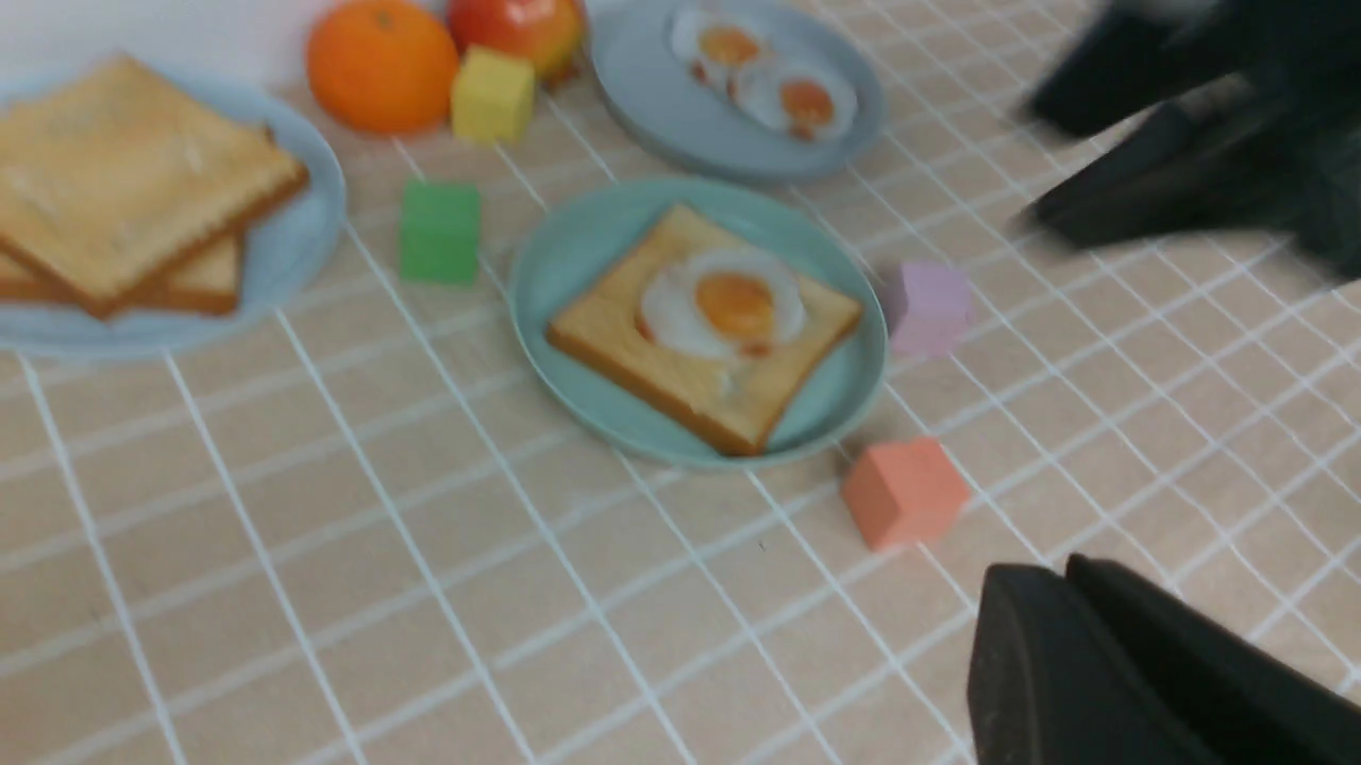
Input: Let's figure out how wide the yellow cube is.
[A] 1.1 centimeters [B] 4.4 centimeters [C] 0.5 centimeters [D] 2.2 centimeters
Output: [B] 4.4 centimeters
Input: Which is farther out, the grey-blue plate or the yellow cube?
[A] the yellow cube [B] the grey-blue plate
Output: [B] the grey-blue plate
Input: Distance between the yellow cube near (491, 96) and the grey-blue plate near (649, 101) please
[A] 6.5 centimeters [B] 11.3 centimeters [C] 34.6 centimeters [D] 19.8 centimeters
Output: [B] 11.3 centimeters
